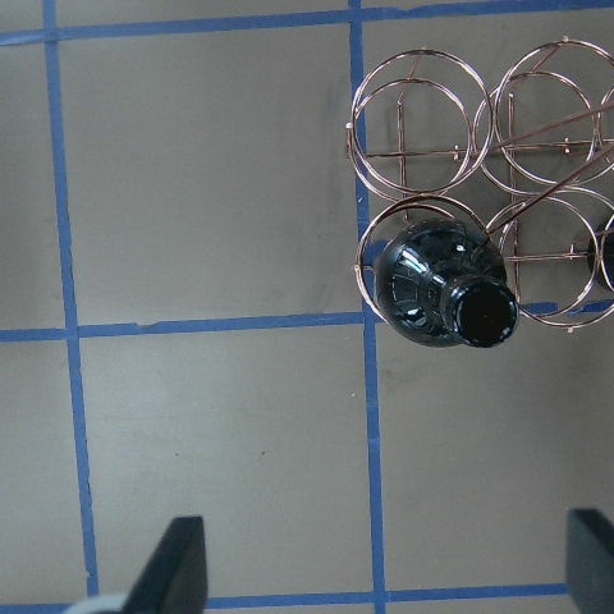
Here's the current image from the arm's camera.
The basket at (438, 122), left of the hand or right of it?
I'm going with right.
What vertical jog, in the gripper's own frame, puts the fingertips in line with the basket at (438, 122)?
You'd move 6.9in up.
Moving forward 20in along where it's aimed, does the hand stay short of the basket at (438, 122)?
Nope
